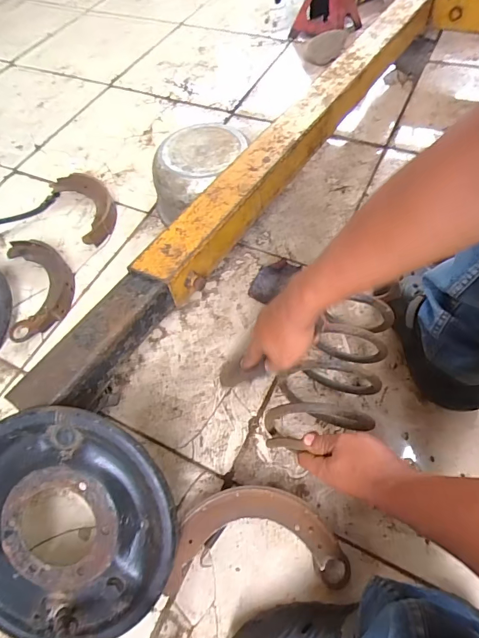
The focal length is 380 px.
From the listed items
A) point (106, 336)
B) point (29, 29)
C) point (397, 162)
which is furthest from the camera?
point (29, 29)

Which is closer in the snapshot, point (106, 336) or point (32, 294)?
point (106, 336)

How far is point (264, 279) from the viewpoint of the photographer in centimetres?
70.4

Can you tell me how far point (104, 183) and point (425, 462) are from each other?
828 mm

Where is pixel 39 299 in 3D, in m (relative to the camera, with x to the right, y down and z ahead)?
(-0.374, -0.036, 0.720)

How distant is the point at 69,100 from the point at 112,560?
3.613 feet

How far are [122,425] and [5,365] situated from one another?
238 millimetres

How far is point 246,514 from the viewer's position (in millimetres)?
501

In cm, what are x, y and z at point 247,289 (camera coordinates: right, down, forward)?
(1.5, -5.4, 71.3)

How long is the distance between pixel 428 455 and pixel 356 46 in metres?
0.803

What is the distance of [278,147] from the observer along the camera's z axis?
655mm

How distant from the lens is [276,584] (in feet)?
1.573

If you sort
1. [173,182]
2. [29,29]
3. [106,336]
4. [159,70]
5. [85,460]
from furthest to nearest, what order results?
1. [29,29]
2. [159,70]
3. [173,182]
4. [106,336]
5. [85,460]

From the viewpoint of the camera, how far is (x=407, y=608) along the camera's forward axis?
0.308m

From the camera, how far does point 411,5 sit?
0.886 m

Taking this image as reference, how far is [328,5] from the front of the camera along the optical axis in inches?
45.42

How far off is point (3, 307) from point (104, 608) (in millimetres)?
504

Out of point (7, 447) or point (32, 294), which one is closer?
point (7, 447)

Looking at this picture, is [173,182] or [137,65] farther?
[137,65]

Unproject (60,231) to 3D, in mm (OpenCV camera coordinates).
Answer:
(-377, -183, 808)

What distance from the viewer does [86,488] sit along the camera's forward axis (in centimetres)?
43.4

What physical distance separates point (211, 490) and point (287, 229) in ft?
1.668

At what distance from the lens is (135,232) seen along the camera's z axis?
79.9 cm
